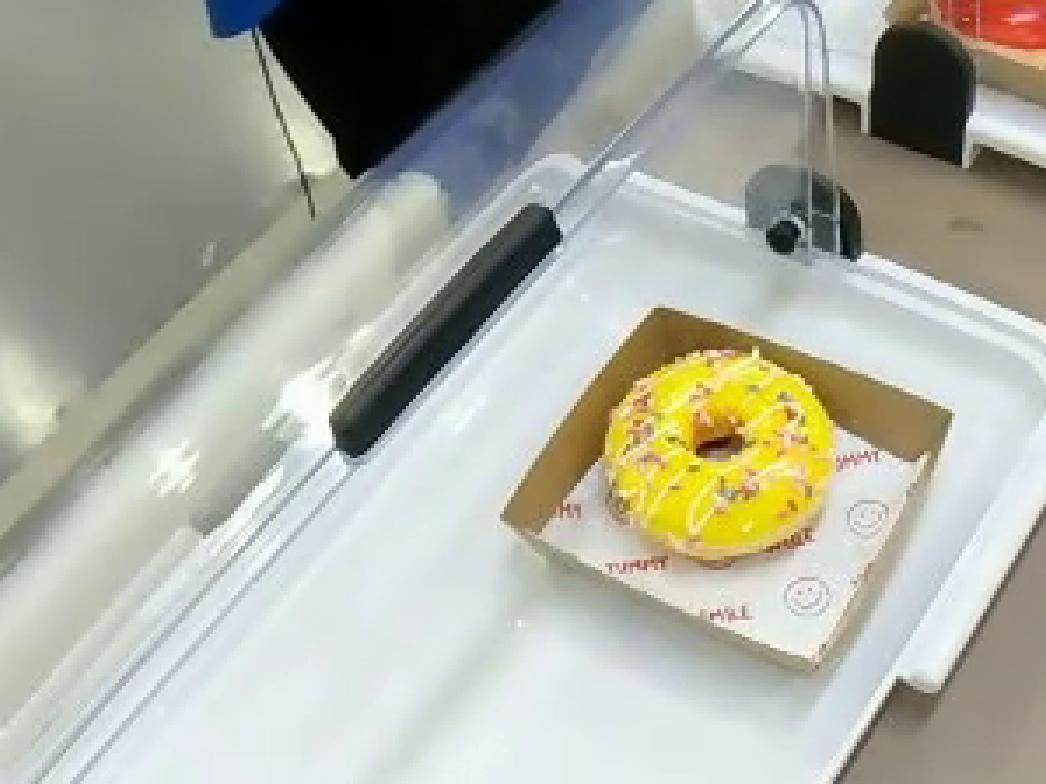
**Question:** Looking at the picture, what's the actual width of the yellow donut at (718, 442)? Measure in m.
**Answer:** 0.092

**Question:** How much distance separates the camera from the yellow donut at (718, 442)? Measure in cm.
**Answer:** 51.7

